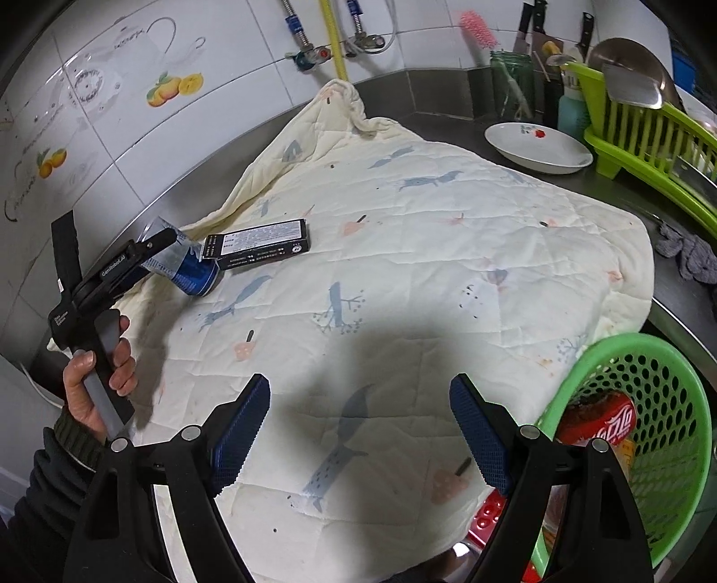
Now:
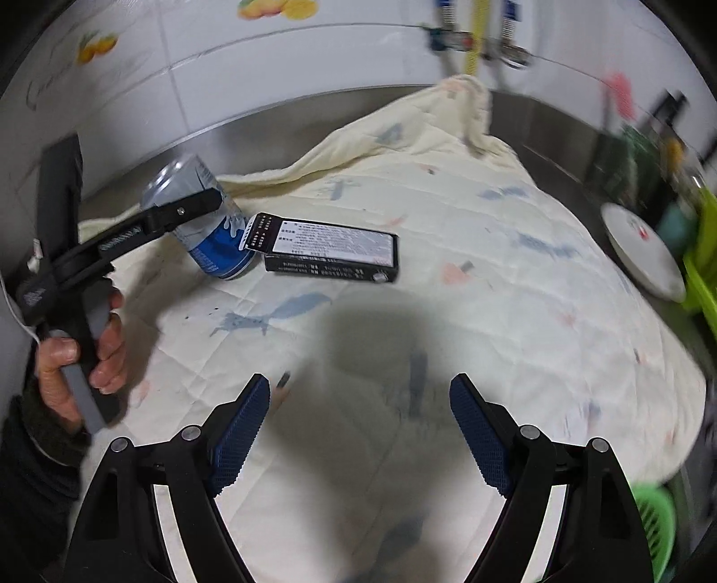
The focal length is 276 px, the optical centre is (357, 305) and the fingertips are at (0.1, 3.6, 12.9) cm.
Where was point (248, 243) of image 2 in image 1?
[204, 255]
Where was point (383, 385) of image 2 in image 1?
[314, 313]
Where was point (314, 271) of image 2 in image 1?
[251, 260]
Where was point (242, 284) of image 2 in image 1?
[214, 293]
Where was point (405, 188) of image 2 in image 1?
[313, 187]
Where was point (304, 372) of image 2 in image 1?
[262, 326]
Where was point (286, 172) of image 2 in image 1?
[223, 208]
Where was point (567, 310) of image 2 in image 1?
[455, 214]
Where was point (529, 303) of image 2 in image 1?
[416, 222]
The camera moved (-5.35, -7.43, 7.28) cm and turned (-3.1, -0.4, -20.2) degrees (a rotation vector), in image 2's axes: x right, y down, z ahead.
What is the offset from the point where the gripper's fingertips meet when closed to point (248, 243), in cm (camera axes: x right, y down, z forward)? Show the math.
In image 1: (204, 255)
Lens distortion: too large to triangulate
Depth by eye ≈ 19.4 cm
Right of the camera ≈ -8.3 cm
Down from the camera ≈ -4.7 cm
From the fingertips = (right, down, depth) - fingertips = (-8.3, -4.7, 19.4) - (0.1, 3.6, 12.9) = (-8.4, -8.3, 6.5) cm
Would the fingertips close on that exact spot? no
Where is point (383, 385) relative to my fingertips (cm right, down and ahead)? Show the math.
In image 1: (314, 313)
Lens distortion: small
With the camera's turn undone = (314, 313) rotated by (3.1, 0.4, 20.2) degrees = (318, 283)
Parallax in y = 283 - 385 = -102 px
Pixels from centre = 283 - 305 = -22 px
Depth = (focal length × move down - pixels from centre × move ahead) / parallax = (276 × (-7.43) - (-22) × 7.28) / (-102) = (-2050.68 - (-160.16)) / (-102) = -1890.52 / (-102) = 18.5 cm
Right of the camera = (x - centre x) × depth / focal length = (383 - 357) × 18.5 / 276 = 1.7 cm
Down from the camera = (y - centre y) × depth / focal length = (385 - 305) × 18.5 / 276 = 5.4 cm
From the fingertips = (right, down, depth) - fingertips = (1.7, 5.4, 18.5) - (0.1, 3.6, 12.9) = (1.6, 1.8, 5.6) cm
Would the fingertips close on that exact spot? no
